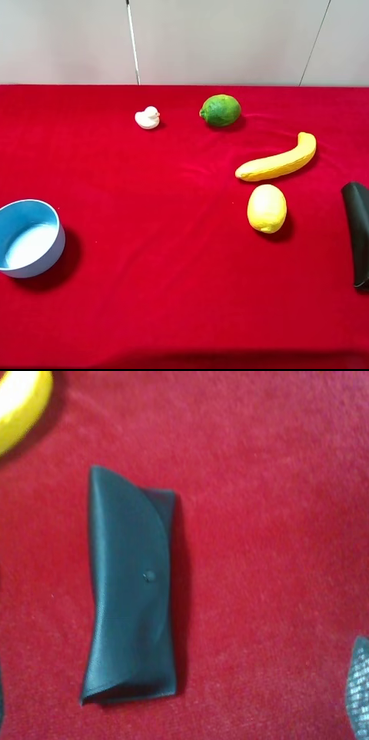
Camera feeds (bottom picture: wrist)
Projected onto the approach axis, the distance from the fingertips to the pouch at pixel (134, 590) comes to 20.0cm.
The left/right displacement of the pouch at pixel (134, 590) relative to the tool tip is 1.9cm left.
